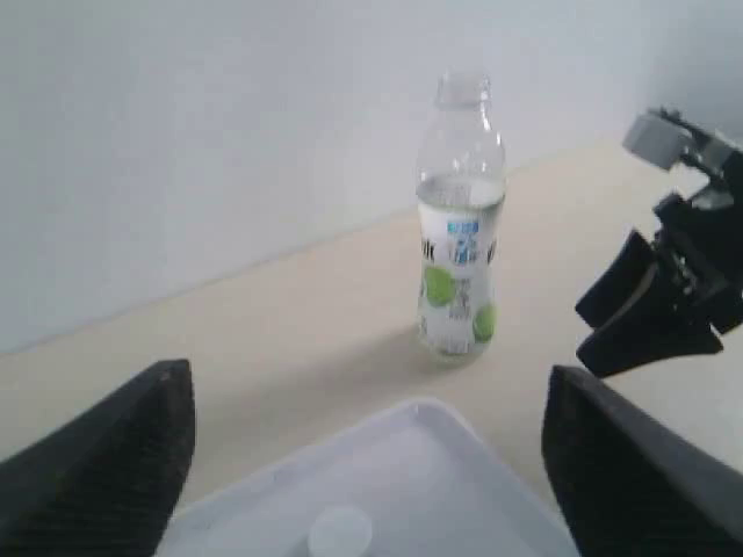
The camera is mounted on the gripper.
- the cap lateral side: Left
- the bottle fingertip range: 0.28 m
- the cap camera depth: 0.34 m
